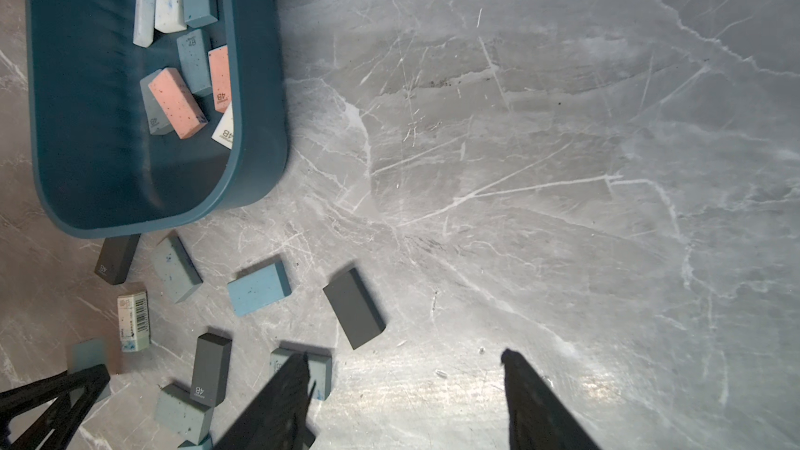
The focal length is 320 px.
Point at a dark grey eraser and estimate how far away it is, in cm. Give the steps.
Pixel: (214, 346)
Endpoints: (193, 367), (228, 372)
Apparent size = √((228 - 193)² + (372 - 367)²) = 35 px
Physical size ≈ 2.8 cm
Distance from the camera = focal length · physical size / apparent size = 320 · 2.8 / 35 = 25.6 cm
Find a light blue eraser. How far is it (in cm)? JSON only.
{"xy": [261, 287], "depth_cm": 23.1}
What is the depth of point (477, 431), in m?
0.202
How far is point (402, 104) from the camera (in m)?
0.221
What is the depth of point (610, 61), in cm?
19.2
